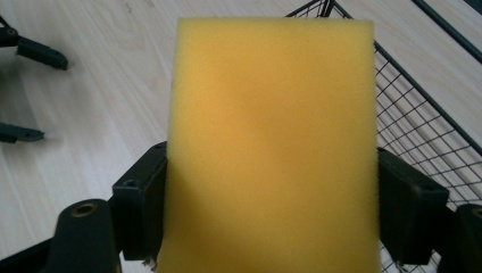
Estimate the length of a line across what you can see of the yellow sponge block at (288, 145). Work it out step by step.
Real span ≈ 6.7 cm
Edges: (167, 145), (375, 145)
Apparent span = 375 - 167 = 208 px
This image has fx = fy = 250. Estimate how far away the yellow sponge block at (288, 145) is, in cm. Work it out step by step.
Distance from the camera = focal length · real span / apparent span = 250 · 6.7 / 208 = 8.1 cm
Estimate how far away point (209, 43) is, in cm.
7.9
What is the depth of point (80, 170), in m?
0.237
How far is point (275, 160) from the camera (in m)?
0.077
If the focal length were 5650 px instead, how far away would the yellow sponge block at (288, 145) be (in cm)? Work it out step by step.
Distance from the camera = focal length · real span / apparent span = 5650 · 6.7 / 208 = 182.0 cm
